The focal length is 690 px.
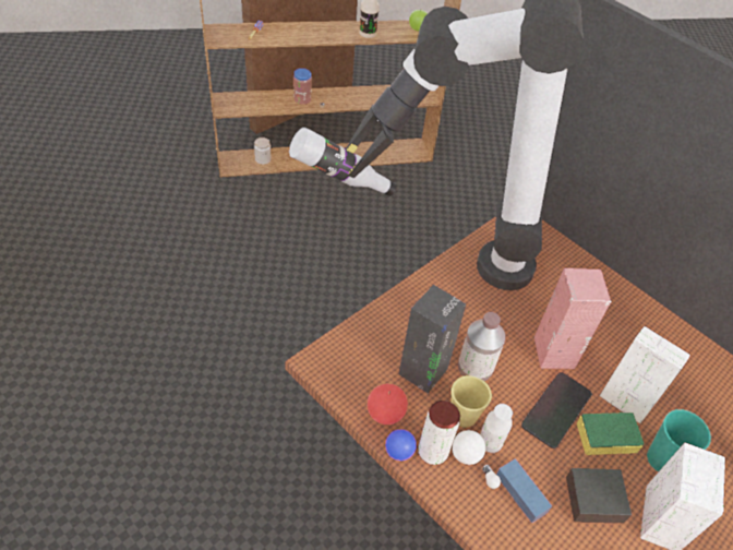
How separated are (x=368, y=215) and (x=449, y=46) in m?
1.61

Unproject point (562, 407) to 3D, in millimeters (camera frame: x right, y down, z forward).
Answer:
(370, 251, 1280)

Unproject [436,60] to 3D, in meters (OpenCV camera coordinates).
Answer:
(0.123, -0.375, 1.198)

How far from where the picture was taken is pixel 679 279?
1410 mm

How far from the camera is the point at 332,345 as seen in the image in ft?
4.42

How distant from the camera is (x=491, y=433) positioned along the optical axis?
46.31 inches

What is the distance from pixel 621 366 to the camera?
4.025ft

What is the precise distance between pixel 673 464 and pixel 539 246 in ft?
1.59

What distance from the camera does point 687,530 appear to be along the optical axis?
106.3 cm

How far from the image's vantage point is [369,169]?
1375 mm

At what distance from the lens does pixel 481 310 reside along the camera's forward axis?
4.695ft

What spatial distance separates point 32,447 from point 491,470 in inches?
57.63

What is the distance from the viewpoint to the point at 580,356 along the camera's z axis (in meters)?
1.32

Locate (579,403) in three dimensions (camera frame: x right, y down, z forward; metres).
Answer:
(0.406, 0.244, 1.288)

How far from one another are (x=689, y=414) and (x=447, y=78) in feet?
2.40

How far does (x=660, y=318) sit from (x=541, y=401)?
0.38m

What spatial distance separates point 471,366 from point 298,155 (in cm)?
51.0

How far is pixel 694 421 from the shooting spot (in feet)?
3.85
